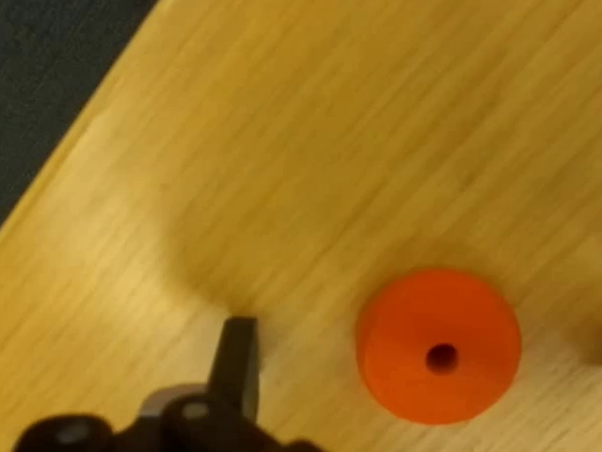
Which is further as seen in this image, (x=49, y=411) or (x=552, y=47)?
(x=49, y=411)

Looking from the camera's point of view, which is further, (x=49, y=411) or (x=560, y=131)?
(x=49, y=411)

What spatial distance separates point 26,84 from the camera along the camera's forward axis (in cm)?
115.5

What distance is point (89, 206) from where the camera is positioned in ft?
0.504

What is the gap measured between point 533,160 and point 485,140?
0.012m

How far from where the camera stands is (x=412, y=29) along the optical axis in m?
0.142

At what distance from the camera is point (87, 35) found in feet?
3.706

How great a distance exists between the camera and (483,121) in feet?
0.484

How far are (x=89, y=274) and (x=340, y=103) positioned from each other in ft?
0.225

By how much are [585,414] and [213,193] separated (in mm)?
107

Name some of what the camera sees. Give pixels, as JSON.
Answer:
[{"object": "orange ring", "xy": [438, 392]}]

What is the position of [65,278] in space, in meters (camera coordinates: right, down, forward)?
(-0.054, 0.012, 0.159)

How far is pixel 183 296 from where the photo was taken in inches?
6.30

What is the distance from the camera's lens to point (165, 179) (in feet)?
0.497

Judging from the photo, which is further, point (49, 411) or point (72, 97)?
point (72, 97)

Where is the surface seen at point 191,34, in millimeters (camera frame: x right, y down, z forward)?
(-22, -39, 142)

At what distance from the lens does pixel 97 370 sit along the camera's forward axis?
0.166 m

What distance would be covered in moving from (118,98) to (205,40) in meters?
0.022
